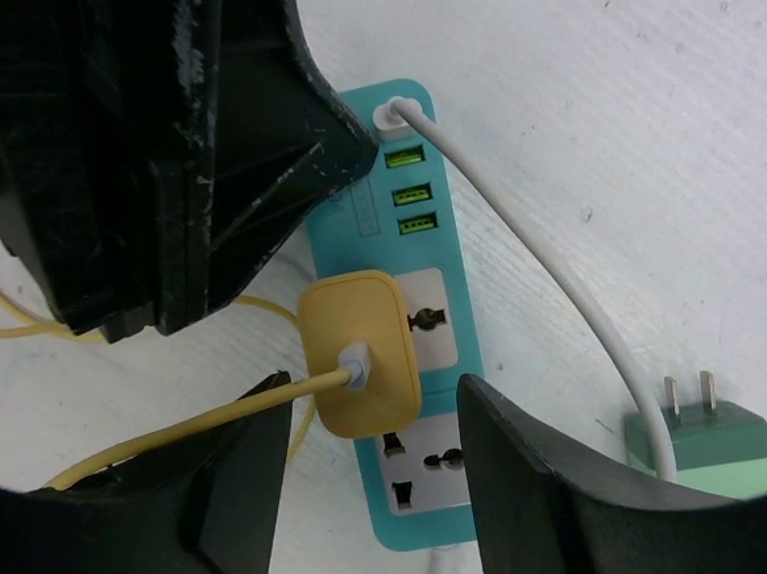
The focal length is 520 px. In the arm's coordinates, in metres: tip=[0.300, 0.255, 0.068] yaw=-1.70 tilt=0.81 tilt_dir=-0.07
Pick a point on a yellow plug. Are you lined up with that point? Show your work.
Yellow plug: at (348, 308)
Where the gripper would land if it went straight down: (373, 386)
Offset right in the image ≈ -0.005 m
Offset up in the image ≈ 0.023 m
Image right, in the arm's axes = (cos(yaw), sin(yaw)) = (cos(-1.70), sin(-1.70)) = (-0.129, -0.992)
Image up, in the arm's axes = (-sin(yaw), cos(yaw)) = (0.992, -0.129)
Move = offset right × image right + offset up × image up = -0.005 × (-0.129, -0.992) + 0.023 × (0.992, -0.129) = (0.023, 0.002) m
New position = tip + move = (0.300, 0.255) + (0.023, 0.002) = (0.323, 0.257) m
Length of the move = √(0.023² + 0.002²) = 0.023 m
Lined up (within 0.02 m)? 0.023 ≥ 0.02, so no
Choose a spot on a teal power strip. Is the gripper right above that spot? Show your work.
Teal power strip: at (389, 223)
Where the gripper would land if it went straight down: (373, 386)
Offset right in the image ≈ 0.004 m
Offset up in the image ≈ 0.049 m
Image right, in the arm's axes = (cos(yaw), sin(yaw)) = (cos(-1.70), sin(-1.70)) = (-0.129, -0.992)
Image up, in the arm's axes = (-sin(yaw), cos(yaw)) = (0.992, -0.129)
Move = offset right × image right + offset up × image up = 0.004 × (-0.129, -0.992) + 0.049 × (0.992, -0.129) = (0.048, -0.010) m
New position = tip + move = (0.300, 0.255) + (0.048, -0.010) = (0.348, 0.245) m
Length of the move = √(0.048² + (-0.010)²) = 0.049 m
Lined up (within 0.02 m)? 0.049 ≥ 0.02, so no
